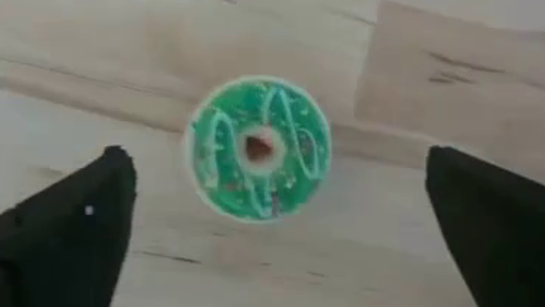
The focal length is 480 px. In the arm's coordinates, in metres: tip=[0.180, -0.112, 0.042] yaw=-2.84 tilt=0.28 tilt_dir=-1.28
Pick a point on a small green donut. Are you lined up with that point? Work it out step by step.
Small green donut: at (260, 146)
Where the gripper would land: (270, 130)
Offset right in the picture ≈ -0.003 m
Offset up in the picture ≈ -0.005 m
Picture right, in the arm's axes = (cos(yaw), sin(yaw)) = (cos(-2.84), sin(-2.84)) = (-0.955, -0.297)
Picture up, in the arm's axes = (-sin(yaw), cos(yaw)) = (0.297, -0.955)
Move = offset right × picture right + offset up × picture up = -0.003 × (-0.955, -0.297) + (-0.005) × (0.297, -0.955) = (0.001, 0.006) m
New position = tip + move = (0.180, -0.112) + (0.001, 0.006) = (0.181, -0.106) m
Distance to move = √(0.001² + 0.006²) = 0.006 m
Lined up (within 0.02 m)? 0.006 < 0.02, so yes
